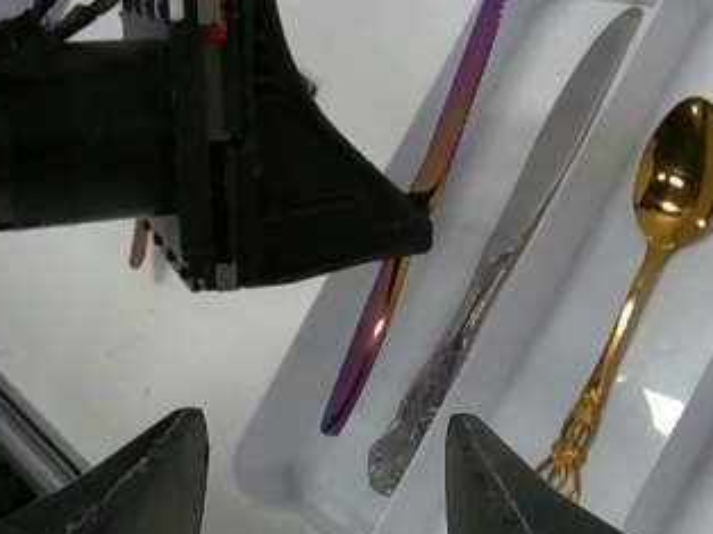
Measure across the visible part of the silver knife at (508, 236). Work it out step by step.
Physical size ≈ 22.9 cm
Edges: (374, 487), (630, 8)
Size in the image = √((630 − 374)² + (487 − 8)²) = 543 px
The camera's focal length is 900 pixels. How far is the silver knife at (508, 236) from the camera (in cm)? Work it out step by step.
Depth = focal length × physical size / size in the image = 900 × 22.9 / 543 = 38.0 cm
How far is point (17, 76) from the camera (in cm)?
25.2
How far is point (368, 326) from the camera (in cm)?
35.5
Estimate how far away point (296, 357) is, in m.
0.385
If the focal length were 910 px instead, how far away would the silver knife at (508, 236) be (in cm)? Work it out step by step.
Depth = focal length × physical size / size in the image = 910 × 22.9 / 543 = 38.4 cm
